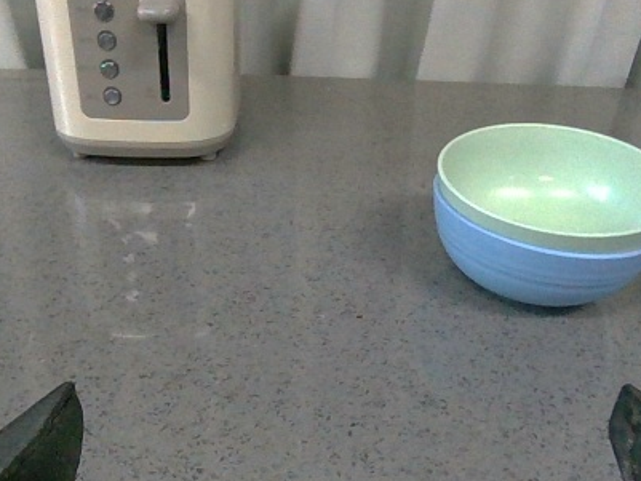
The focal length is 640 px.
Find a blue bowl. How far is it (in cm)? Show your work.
Pixel: (523, 272)
Opposite edges: (439, 230), (639, 274)
Span in pixels = √((639 − 439)² + (274 − 230)²) = 205 px
Physical span ≈ 10.8 cm
Depth = focal length × physical span ÷ span in pixels = 640 × 10.8 ÷ 205 = 33.7 cm
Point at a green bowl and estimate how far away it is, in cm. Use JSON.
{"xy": [558, 187], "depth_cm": 42.2}
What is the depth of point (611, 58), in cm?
75.6
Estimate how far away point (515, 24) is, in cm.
74.0
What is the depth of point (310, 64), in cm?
75.3
